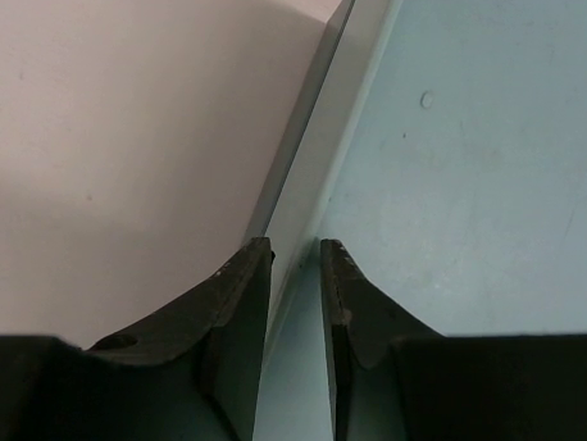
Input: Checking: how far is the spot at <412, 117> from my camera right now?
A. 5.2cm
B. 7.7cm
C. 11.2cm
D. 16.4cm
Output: D
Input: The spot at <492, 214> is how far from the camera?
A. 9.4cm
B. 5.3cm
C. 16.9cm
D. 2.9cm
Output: C
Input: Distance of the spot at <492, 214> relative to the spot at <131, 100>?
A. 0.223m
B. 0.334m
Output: A
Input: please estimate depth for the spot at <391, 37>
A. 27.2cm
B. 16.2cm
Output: B
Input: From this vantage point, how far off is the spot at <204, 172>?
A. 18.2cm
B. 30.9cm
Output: B
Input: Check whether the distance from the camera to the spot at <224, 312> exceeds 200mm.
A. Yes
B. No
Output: B
